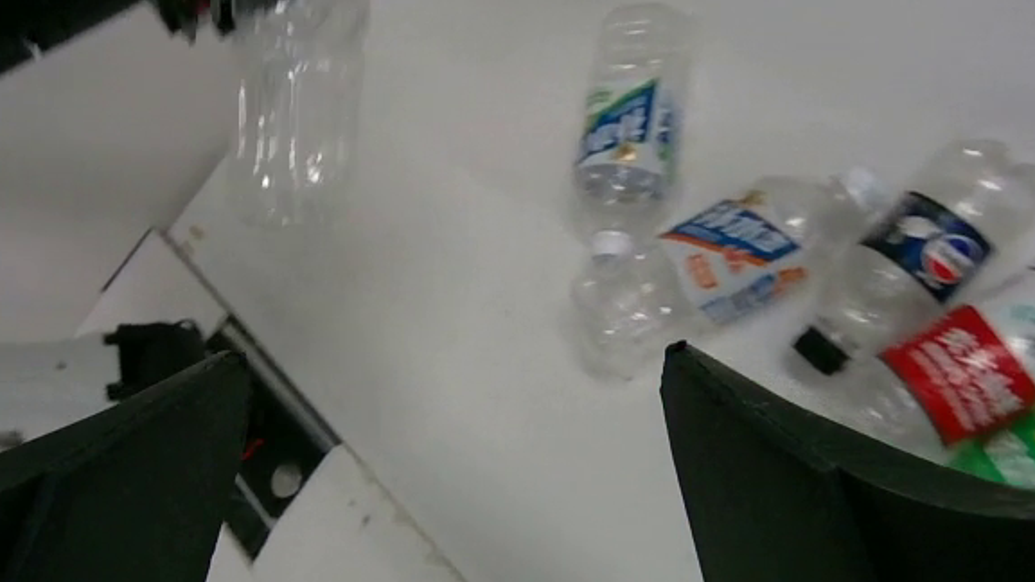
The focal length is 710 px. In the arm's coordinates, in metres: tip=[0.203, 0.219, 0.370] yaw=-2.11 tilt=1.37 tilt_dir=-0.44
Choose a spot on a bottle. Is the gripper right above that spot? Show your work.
Bottle: at (973, 202)
Spot straight below the gripper: (731, 536)
Offset right in the image ≈ 0.162 m
Offset up in the image ≈ 0.153 m
Image right, in the arm's axes = (cos(yaw), sin(yaw)) = (cos(-2.11), sin(-2.11)) = (-0.513, -0.858)
Image up, in the arm's axes = (-sin(yaw), cos(yaw)) = (0.858, -0.513)
Move = offset right × image right + offset up × image up = 0.162 × (-0.513, -0.858) + 0.153 × (0.858, -0.513) = (0.048, -0.217) m
New position = tip + move = (0.203, 0.219) + (0.048, -0.217) = (0.251, 0.002) m
Distance to move = √(0.048² + (-0.217)²) = 0.222 m
Lined up (within 0.02 m)? 0.222 ≥ 0.02, so no
